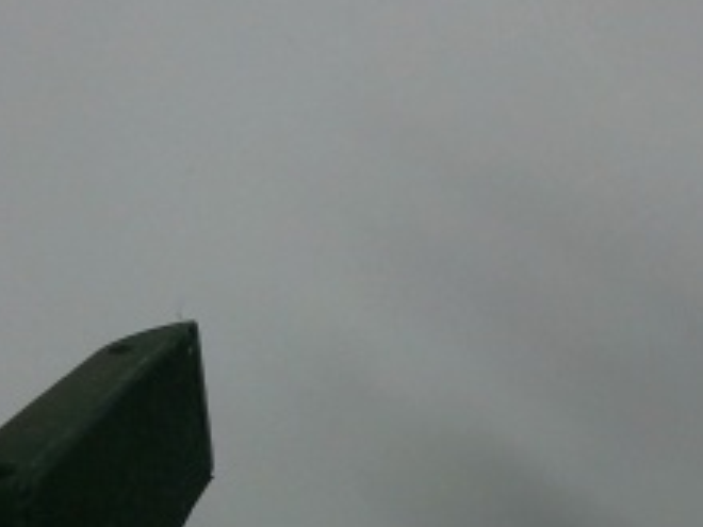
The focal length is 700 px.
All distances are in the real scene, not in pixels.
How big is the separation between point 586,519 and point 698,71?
145 millimetres

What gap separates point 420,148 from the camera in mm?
185

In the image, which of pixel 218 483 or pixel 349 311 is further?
pixel 349 311

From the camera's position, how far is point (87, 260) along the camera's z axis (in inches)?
6.56

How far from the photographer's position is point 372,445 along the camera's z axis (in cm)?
14.0

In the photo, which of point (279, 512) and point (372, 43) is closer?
point (279, 512)

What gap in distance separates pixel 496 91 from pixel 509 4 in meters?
0.040

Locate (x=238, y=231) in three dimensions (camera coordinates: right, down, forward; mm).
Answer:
(-26, -7, 171)

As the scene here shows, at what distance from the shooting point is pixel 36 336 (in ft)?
0.512

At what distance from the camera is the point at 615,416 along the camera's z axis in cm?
14.3

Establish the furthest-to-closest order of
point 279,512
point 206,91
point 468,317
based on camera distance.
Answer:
point 206,91 → point 468,317 → point 279,512

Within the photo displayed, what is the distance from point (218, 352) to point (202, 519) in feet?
0.116

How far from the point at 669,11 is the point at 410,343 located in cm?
15.0

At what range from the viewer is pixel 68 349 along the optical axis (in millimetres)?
154

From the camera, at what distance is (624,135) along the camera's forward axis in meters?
0.189

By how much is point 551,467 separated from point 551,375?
0.021m

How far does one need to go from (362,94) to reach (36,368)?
10.6cm

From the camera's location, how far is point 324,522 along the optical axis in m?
0.132

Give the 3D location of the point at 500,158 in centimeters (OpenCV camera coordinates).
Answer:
(4.0, -2.8, 18.3)

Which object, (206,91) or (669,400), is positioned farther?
(206,91)

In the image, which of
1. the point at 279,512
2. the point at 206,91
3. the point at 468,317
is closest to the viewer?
the point at 279,512

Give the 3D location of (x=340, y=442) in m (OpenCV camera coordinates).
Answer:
(-0.002, 0.036, 0.141)

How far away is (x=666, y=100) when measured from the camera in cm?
19.6
